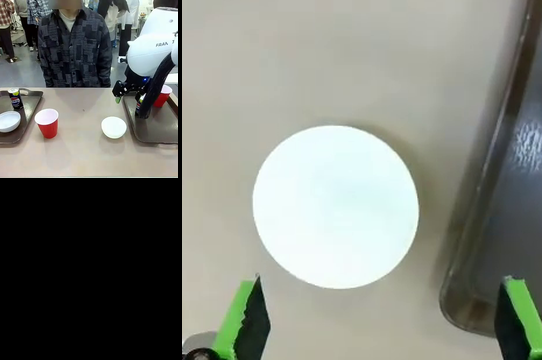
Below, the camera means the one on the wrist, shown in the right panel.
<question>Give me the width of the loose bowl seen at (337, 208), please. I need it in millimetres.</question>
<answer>About 112 mm.</answer>
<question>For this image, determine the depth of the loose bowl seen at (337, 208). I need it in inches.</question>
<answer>About 10.8 in.</answer>
